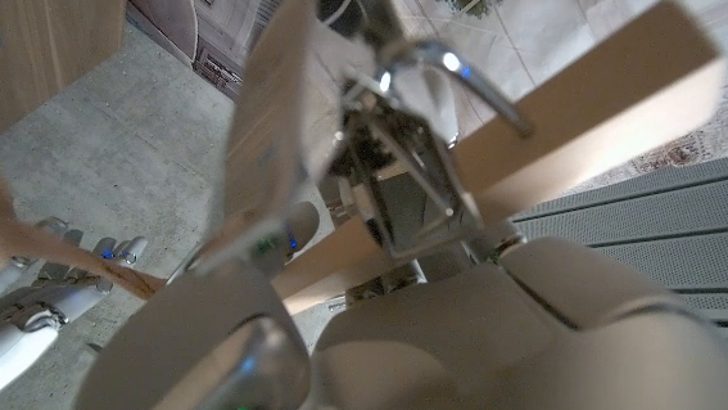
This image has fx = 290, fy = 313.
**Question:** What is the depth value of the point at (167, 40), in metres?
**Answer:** approximately 0.682m

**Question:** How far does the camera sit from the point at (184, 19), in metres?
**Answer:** approximately 0.634m

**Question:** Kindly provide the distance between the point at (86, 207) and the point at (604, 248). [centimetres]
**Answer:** approximately 168.4cm

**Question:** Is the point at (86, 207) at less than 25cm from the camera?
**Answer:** no

